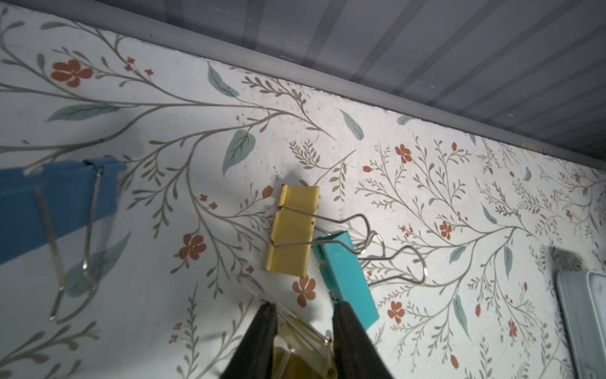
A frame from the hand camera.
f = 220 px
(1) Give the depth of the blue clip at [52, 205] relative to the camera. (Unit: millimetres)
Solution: Its depth is about 75 millimetres.
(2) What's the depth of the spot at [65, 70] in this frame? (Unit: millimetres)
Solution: It's roughly 115 millimetres from the lens.
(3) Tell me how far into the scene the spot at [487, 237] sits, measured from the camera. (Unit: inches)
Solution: Maybe 8.7 inches.
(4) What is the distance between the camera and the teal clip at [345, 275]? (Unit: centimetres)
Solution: Somewhere near 12.0 centimetres.
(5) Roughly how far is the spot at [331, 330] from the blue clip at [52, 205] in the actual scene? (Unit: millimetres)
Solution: Roughly 144 millimetres.
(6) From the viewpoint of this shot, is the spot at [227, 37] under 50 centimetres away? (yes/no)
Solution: Yes
